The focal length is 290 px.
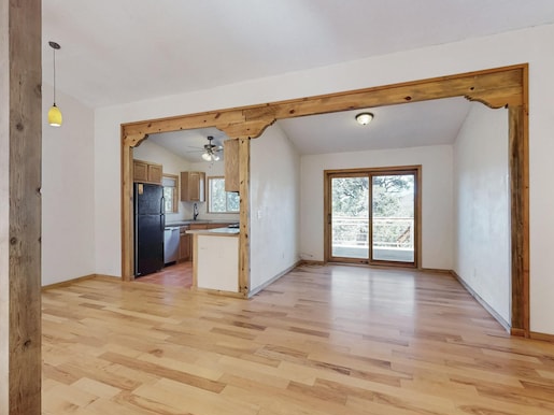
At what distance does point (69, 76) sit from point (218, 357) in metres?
4.15

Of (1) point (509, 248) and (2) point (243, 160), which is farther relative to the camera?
(2) point (243, 160)

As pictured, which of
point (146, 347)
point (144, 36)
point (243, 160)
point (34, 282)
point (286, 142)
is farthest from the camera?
point (286, 142)

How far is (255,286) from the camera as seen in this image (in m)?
4.14

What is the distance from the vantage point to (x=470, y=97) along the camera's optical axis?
3.12 metres

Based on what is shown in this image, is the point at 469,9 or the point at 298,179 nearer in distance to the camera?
the point at 469,9

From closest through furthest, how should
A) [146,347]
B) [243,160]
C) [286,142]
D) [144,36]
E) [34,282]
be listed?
[34,282] → [146,347] → [144,36] → [243,160] → [286,142]

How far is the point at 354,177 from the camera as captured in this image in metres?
6.39

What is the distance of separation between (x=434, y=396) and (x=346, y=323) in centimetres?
120

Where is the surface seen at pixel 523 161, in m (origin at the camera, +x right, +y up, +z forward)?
(2.23, 0.42, 2.90)

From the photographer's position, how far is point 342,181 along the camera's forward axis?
6471mm

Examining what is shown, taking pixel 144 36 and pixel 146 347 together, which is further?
pixel 144 36

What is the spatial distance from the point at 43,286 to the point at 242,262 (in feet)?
9.53

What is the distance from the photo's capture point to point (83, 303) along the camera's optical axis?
137 inches

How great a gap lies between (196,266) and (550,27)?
4577mm

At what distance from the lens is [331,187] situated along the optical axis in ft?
21.4

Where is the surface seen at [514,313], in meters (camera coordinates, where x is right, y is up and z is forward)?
(2.19, -0.98, 2.97)

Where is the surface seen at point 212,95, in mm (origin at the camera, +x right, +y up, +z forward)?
(-915, 1570, 4013)

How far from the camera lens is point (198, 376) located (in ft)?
6.70

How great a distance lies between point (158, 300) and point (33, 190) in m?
2.81

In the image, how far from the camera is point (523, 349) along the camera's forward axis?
2.67m

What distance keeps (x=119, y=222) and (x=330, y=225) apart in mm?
4129

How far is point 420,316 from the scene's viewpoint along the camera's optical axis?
134 inches
